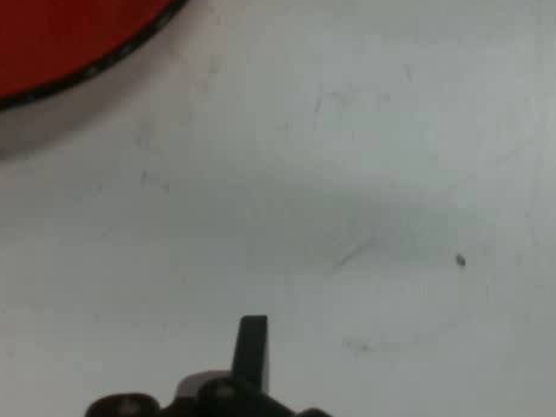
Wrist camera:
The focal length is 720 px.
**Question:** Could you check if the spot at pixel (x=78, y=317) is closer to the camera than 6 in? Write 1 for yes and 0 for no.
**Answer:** 0

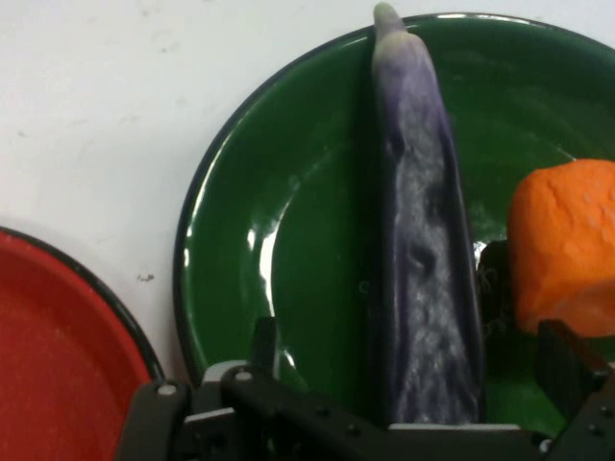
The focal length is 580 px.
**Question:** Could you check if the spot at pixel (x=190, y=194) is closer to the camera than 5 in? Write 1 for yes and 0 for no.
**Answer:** 0

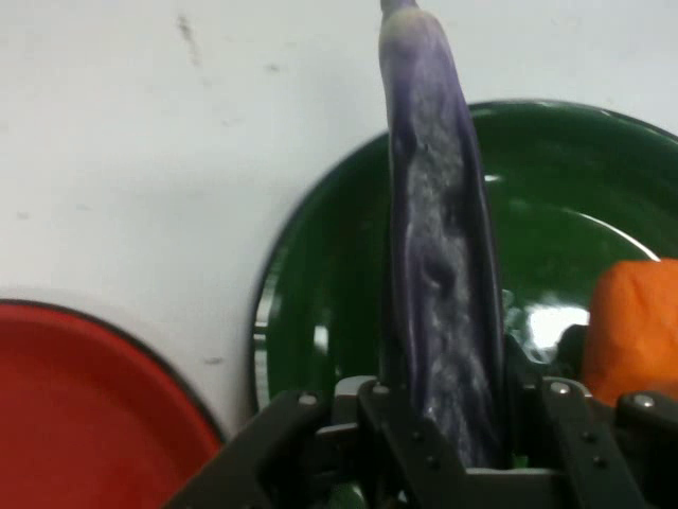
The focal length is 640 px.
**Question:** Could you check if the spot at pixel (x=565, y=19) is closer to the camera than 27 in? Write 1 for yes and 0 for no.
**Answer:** 1

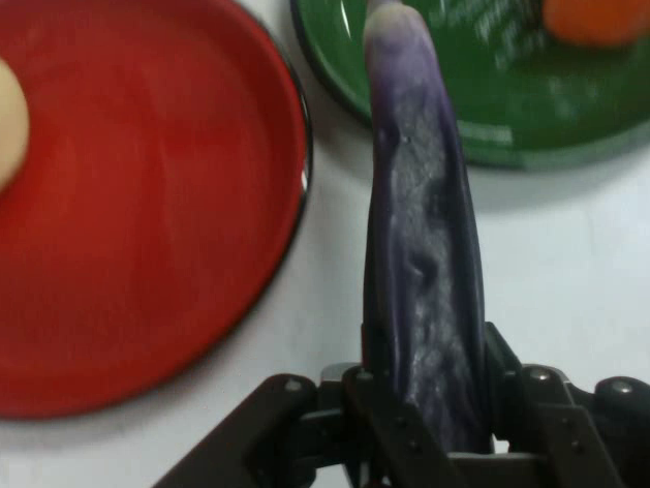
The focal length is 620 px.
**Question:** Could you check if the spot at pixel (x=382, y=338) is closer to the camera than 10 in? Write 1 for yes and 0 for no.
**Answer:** 1

